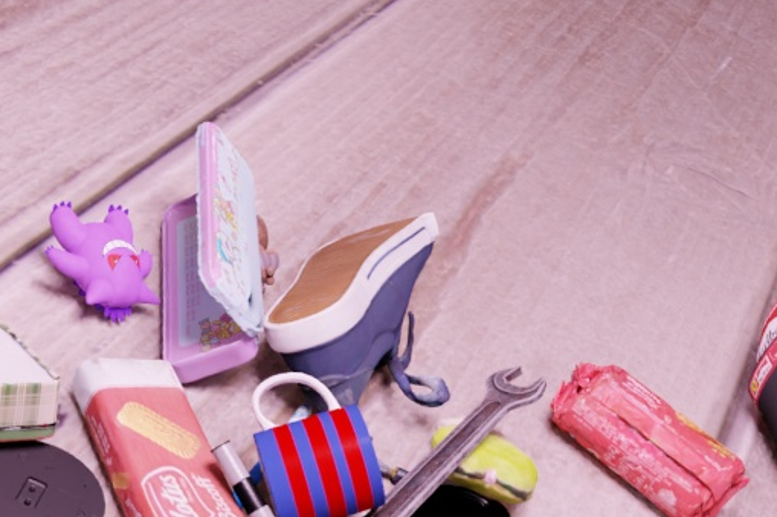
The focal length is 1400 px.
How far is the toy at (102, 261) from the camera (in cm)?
109.1
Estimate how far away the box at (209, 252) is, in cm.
109.8
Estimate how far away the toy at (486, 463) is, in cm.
110.6
